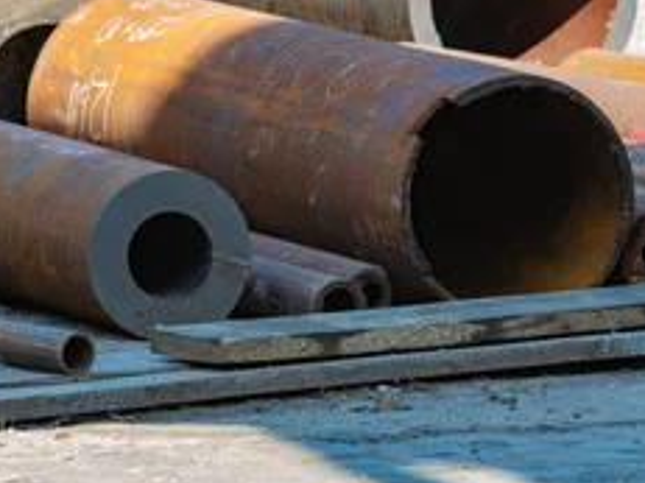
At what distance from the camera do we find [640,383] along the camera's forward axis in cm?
1671

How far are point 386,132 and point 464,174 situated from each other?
223 centimetres

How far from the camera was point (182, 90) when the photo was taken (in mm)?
20151

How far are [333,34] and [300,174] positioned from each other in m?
1.24

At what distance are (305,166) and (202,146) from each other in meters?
1.06

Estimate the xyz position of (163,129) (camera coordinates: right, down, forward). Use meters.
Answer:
(-0.56, -0.39, 20.18)

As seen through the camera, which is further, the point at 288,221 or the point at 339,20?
the point at 339,20

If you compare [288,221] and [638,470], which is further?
[288,221]

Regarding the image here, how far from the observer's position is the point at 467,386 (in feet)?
54.6

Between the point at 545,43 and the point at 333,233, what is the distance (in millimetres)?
8135

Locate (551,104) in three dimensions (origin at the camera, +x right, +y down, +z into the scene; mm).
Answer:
(774, -462, 19427)

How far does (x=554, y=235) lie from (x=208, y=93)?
4.96 ft

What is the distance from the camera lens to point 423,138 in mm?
18480

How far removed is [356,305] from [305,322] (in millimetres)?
1047

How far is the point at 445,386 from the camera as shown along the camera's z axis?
1664cm

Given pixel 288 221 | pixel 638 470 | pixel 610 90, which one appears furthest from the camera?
pixel 610 90

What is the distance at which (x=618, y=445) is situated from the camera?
15.2 metres

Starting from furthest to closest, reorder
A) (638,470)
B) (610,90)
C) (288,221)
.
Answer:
(610,90), (288,221), (638,470)

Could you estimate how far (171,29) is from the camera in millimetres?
20790

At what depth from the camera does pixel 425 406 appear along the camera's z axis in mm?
16166

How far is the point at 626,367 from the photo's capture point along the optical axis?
1712 centimetres

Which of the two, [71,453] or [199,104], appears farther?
[199,104]

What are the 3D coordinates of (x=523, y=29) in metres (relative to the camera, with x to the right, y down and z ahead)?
(0.95, -1.01, 27.25)
